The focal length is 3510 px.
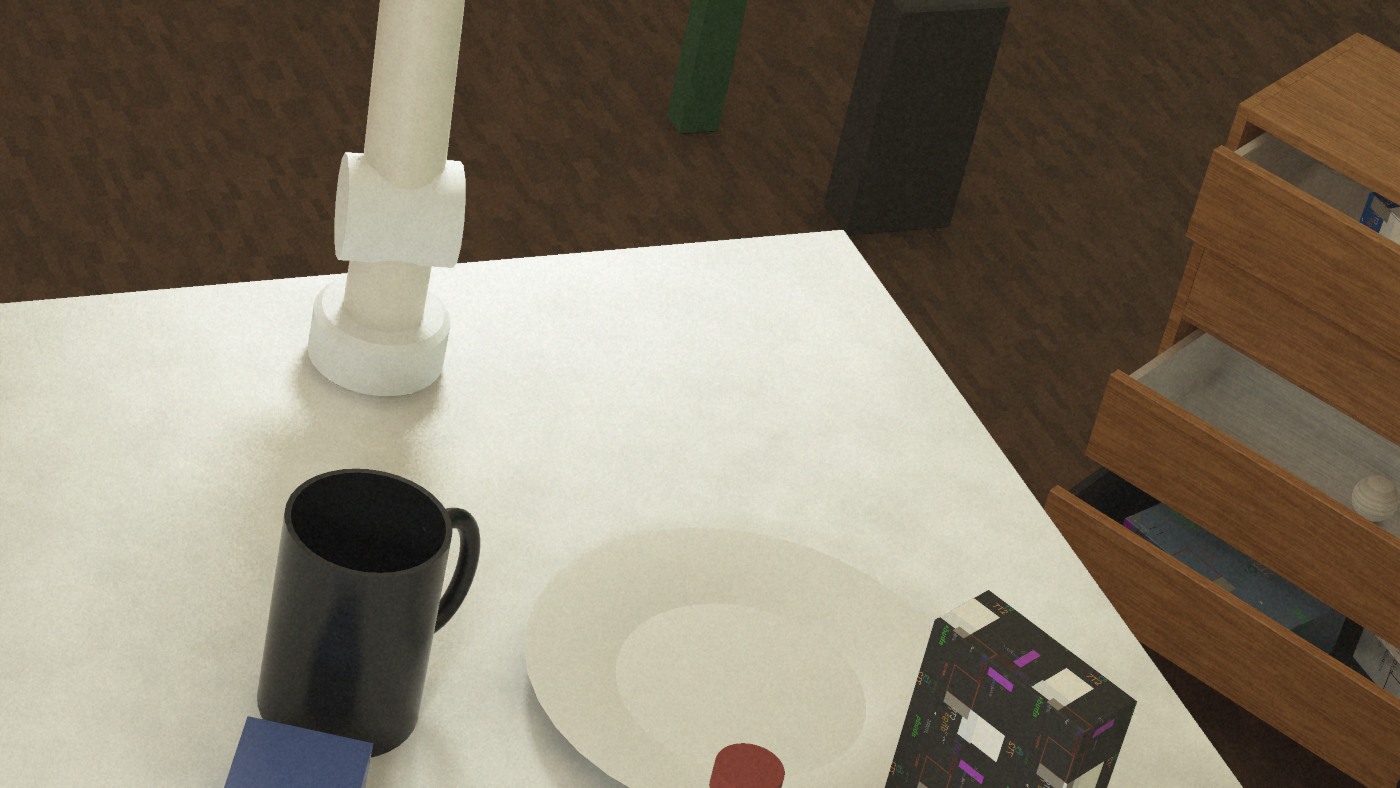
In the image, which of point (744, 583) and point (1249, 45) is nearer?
point (744, 583)

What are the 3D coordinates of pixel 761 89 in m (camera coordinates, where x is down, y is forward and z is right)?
(-0.332, 3.822, 0.067)

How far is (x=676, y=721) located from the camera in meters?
1.71

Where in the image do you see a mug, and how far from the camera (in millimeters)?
[355,621], 1601 millimeters

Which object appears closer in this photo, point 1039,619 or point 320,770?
point 320,770

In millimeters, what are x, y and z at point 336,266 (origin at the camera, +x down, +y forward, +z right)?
(-124, 3411, -354)

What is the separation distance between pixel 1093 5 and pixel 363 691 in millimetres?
2627

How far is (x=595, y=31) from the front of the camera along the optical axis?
3.85 meters

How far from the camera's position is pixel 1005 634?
60.97 inches

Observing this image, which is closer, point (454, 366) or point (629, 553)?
point (629, 553)

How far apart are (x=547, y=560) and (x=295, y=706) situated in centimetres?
20.3

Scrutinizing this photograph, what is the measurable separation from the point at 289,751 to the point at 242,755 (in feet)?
0.07

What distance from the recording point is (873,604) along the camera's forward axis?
1798 mm

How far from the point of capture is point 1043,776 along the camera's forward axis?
1533 mm

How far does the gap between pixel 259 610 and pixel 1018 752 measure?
1.332 ft

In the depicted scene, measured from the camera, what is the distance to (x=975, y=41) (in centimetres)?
351.9

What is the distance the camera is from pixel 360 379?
1869 mm

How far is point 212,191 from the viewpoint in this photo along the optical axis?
347.3 centimetres
